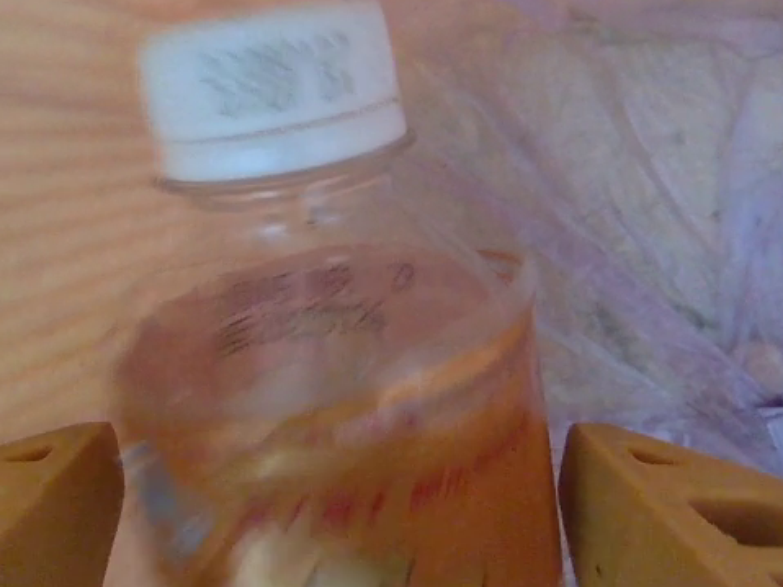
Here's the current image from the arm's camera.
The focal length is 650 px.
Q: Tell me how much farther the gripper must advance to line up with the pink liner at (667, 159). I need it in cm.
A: About 5.9 cm
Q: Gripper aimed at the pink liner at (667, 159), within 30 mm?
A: No
